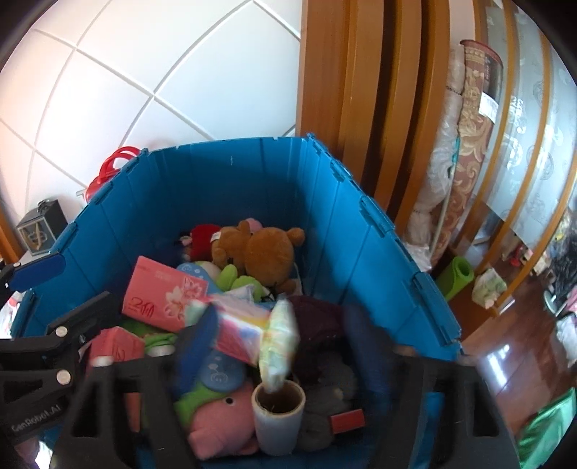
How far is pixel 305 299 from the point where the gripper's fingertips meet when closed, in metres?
0.103

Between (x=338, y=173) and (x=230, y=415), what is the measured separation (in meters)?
0.325

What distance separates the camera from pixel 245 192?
1.703ft

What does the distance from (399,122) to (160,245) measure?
72.0 cm

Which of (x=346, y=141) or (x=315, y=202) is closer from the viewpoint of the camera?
(x=315, y=202)

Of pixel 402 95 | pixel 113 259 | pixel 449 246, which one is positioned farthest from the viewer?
pixel 449 246

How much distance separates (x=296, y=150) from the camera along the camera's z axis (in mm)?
469

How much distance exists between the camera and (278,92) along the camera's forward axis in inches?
21.37

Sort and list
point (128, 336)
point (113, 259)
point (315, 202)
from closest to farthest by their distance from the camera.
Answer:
point (128, 336) < point (113, 259) < point (315, 202)

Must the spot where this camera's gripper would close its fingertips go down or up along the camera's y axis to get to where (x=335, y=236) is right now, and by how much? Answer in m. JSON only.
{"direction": "up", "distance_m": 0.051}

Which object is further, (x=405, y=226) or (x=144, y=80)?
(x=405, y=226)

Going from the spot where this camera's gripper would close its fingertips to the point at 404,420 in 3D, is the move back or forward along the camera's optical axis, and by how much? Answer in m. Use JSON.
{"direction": "back", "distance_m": 0.089}

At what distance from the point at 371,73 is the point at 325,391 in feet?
2.183

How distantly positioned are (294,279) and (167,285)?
0.864 ft

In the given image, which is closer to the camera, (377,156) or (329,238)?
(329,238)

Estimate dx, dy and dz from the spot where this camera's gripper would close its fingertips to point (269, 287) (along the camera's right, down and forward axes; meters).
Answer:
(-0.030, 0.042, 0.290)

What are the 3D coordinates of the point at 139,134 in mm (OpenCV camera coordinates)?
(-450, -346, 516)

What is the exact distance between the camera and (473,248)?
94.7 centimetres

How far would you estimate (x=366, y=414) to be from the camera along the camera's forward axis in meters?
0.184

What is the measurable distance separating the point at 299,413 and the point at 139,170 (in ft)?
1.560

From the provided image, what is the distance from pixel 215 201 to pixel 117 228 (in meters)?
0.266

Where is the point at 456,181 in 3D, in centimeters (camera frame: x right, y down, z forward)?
(67.4, -25.7, 65.6)

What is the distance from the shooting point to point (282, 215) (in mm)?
563

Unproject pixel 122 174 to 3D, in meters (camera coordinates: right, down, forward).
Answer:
(-0.292, -0.130, 0.307)

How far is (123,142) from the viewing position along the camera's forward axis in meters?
0.510

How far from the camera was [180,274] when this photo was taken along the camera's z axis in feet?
0.935

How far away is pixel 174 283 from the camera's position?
275mm
